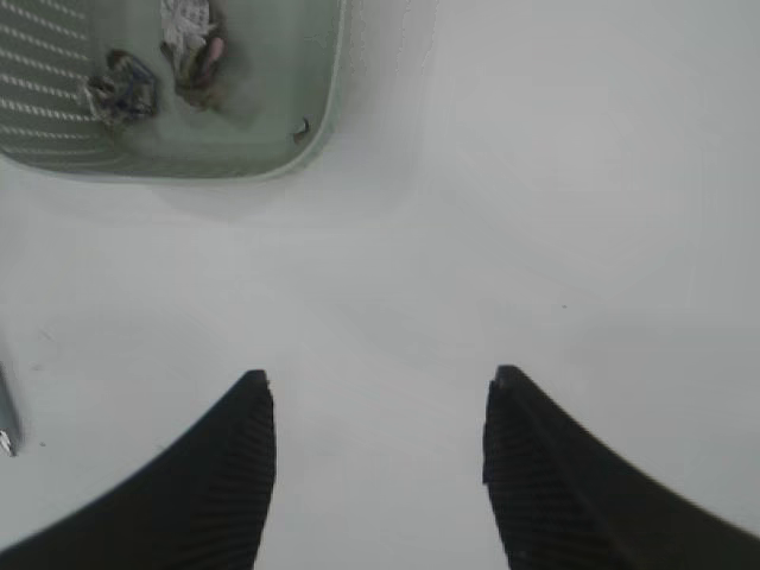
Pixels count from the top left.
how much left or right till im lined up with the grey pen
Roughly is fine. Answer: Left: 20 cm
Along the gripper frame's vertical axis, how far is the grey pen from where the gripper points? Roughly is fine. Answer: Down: 14 cm
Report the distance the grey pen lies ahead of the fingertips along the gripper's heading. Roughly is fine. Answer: 17 cm
